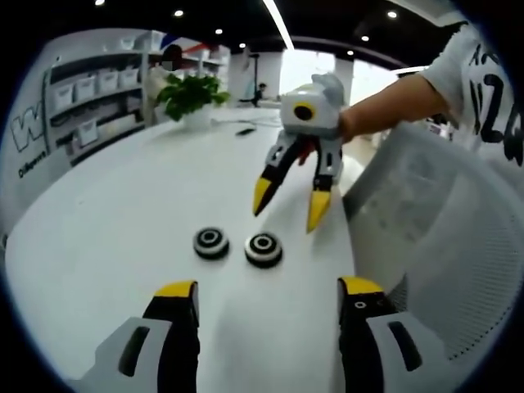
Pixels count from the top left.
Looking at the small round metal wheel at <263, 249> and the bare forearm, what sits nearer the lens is the small round metal wheel.
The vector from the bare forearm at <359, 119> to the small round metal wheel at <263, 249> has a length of 25.5 cm.
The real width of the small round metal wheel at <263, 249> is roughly 4.1 cm.
